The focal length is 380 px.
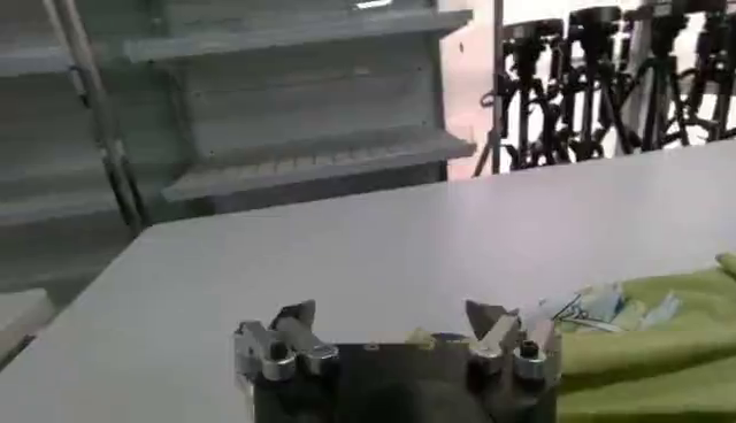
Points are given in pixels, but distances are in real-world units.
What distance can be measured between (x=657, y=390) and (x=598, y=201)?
1.062 ft

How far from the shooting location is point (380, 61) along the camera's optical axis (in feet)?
4.407

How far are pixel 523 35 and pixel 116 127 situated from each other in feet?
3.798

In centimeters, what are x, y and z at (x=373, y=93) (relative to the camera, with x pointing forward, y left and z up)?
(137.6, -1.4, 44.4)

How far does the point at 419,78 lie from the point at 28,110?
1.319 metres

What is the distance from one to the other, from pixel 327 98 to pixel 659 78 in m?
1.183

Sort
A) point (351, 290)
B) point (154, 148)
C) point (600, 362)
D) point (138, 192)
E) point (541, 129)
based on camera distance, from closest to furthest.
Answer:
1. point (600, 362)
2. point (351, 290)
3. point (138, 192)
4. point (154, 148)
5. point (541, 129)

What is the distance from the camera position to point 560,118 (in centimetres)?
129.6

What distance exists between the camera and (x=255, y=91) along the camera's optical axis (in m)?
1.313

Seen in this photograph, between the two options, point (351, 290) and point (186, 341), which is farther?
point (351, 290)

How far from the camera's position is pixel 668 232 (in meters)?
0.415

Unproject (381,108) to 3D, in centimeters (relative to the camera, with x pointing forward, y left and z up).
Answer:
(139.8, -4.4, 39.6)

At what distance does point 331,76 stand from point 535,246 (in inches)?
43.51

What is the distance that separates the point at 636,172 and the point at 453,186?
0.936 ft

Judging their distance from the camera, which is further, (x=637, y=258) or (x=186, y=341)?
(x=637, y=258)

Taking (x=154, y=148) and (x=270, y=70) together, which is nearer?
(x=154, y=148)

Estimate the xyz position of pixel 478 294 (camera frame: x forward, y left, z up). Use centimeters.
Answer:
(34.6, -10.0, -7.2)

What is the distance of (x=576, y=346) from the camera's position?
10.62 inches

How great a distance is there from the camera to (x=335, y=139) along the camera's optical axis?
53.18 inches

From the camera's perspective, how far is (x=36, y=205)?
1.017m

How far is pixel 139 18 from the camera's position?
3.517 ft

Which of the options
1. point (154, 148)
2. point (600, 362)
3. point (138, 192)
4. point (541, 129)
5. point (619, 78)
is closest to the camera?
point (600, 362)

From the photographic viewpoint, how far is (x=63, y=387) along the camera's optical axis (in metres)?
0.290
